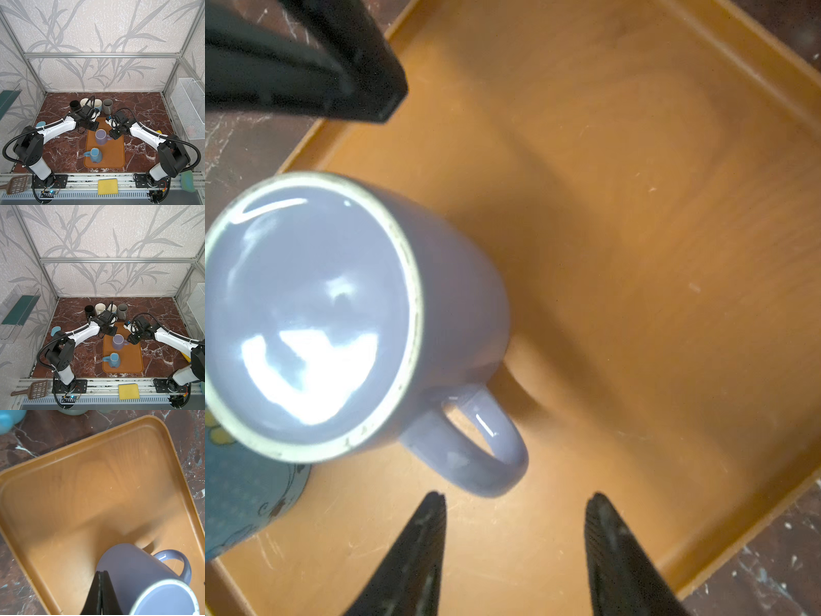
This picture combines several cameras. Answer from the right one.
the orange tray at (725, 239) to the lilac mug at (308, 314) dist: 16.6 cm
larger camera distance the lilac mug at (308, 314) or the spot at pixel (489, 544): The spot at pixel (489, 544)
more distant: the spot at pixel (245, 263) or the orange tray at (725, 239): The orange tray at (725, 239)
